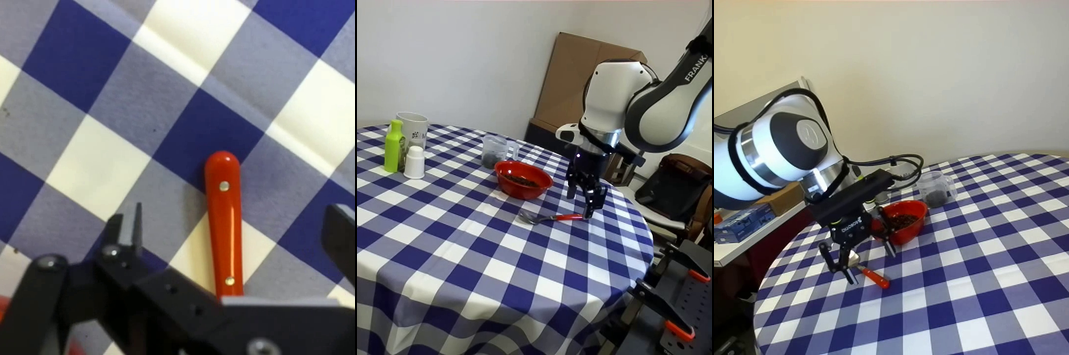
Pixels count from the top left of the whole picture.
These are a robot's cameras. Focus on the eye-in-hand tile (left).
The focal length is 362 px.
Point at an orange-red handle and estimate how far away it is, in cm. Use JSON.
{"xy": [223, 222], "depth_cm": 18.1}
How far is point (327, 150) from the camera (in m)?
0.181
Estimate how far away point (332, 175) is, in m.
0.183
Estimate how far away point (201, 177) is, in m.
0.188
